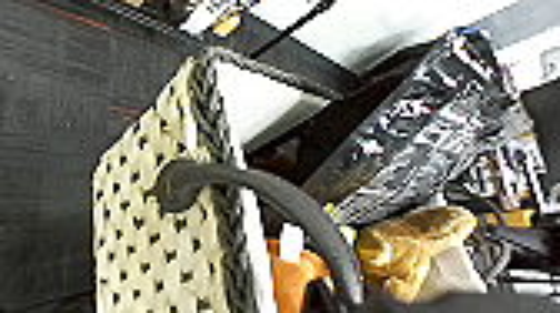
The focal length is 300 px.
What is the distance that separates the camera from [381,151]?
0.865ft
